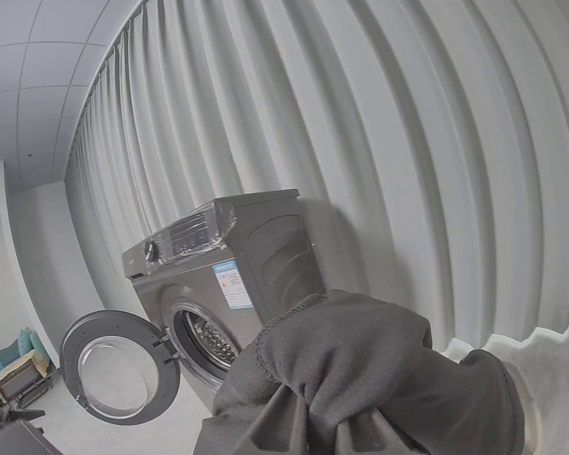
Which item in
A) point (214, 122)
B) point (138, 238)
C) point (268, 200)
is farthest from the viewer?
point (138, 238)

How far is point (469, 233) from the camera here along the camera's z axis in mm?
576

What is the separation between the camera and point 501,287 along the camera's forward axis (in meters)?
0.55

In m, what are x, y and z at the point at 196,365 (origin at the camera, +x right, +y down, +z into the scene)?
(-0.340, 0.492, 0.678)

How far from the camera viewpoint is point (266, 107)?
0.84m

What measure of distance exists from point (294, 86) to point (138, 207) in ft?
4.58

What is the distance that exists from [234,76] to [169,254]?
884 mm

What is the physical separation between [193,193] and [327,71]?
0.89 metres

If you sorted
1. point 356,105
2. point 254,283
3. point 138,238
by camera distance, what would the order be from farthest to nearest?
point 138,238 > point 356,105 > point 254,283

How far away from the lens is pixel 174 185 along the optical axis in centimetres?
126.8

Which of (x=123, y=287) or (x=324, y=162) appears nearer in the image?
(x=324, y=162)

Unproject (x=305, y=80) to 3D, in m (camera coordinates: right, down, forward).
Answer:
(0.065, -0.572, 0.764)

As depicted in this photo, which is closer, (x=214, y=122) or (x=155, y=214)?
(x=214, y=122)

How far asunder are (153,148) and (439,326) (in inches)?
73.24

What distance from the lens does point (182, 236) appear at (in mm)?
499

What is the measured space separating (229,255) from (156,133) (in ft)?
4.10

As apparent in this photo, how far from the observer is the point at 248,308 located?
1.493 ft

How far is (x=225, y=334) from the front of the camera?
0.53 m

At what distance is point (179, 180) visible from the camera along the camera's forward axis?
1.27 m

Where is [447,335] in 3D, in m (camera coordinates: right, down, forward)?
(0.678, 0.442, 0.675)

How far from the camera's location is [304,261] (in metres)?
0.69

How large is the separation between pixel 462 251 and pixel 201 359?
1042 mm

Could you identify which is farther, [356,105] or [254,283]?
[356,105]
